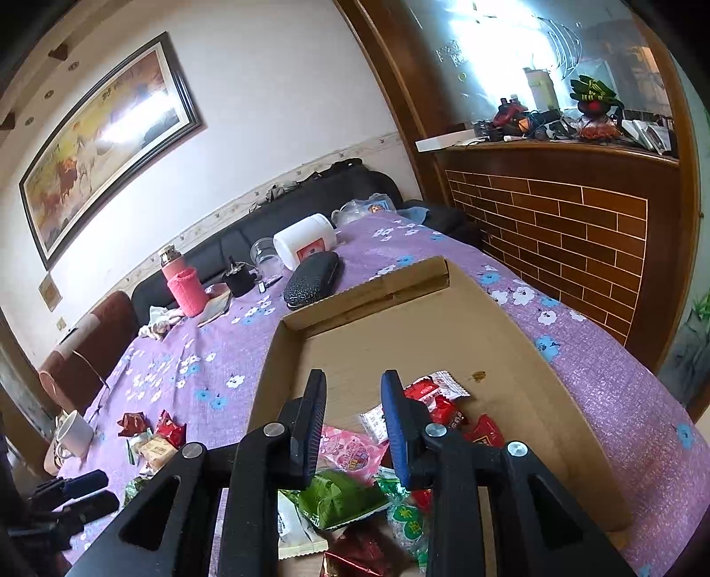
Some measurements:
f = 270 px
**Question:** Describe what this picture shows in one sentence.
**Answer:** A black two-fingered gripper is held over an open cardboard box containing colourful wrapped packets, on a table with a purple cloth in a living room.

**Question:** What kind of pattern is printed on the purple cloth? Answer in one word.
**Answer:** Floral

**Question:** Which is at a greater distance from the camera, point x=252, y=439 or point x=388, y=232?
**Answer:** point x=388, y=232

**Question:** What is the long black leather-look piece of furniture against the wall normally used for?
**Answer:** Sitting on

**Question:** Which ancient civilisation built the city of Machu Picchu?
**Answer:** Machu Picchu was built by the Inca civilisation in the 15th century.

